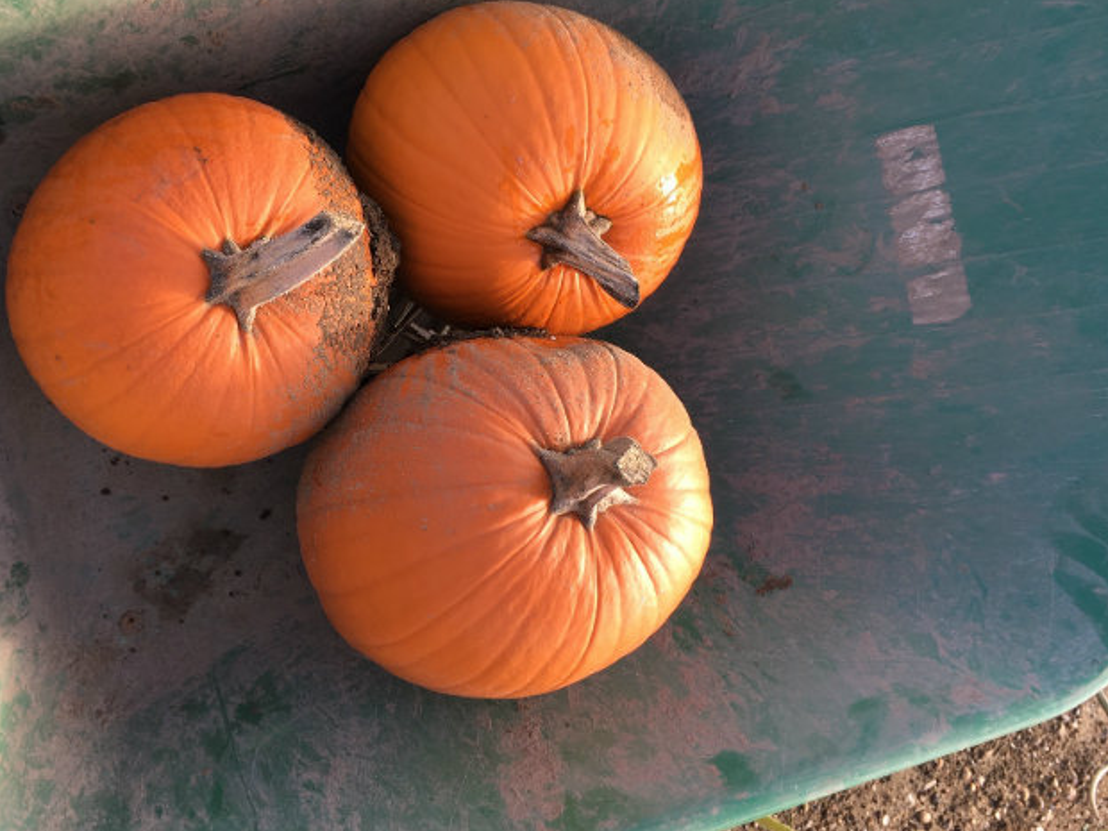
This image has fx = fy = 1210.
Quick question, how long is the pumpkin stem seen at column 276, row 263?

around 8.9 cm

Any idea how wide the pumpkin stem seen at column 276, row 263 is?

3.1 cm, roughly.

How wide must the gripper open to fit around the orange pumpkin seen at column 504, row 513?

About 23.1 cm, judging by the image.

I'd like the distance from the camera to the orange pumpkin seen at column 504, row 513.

The orange pumpkin seen at column 504, row 513 sits about 66.3 cm away.

